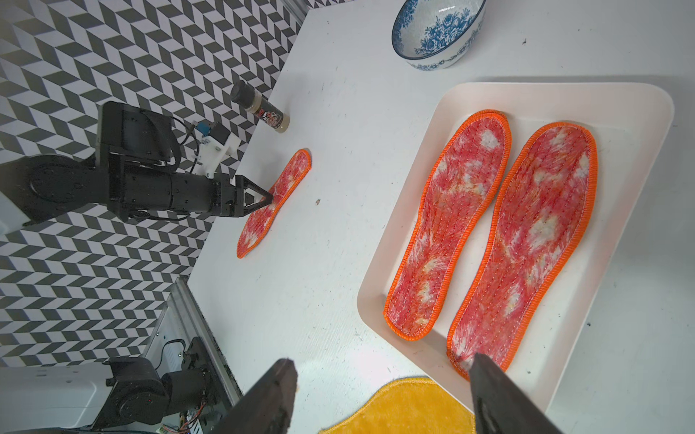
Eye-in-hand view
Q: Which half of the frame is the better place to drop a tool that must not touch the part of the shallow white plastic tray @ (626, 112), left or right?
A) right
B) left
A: B
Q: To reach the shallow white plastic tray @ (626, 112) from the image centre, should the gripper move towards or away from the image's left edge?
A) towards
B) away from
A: B
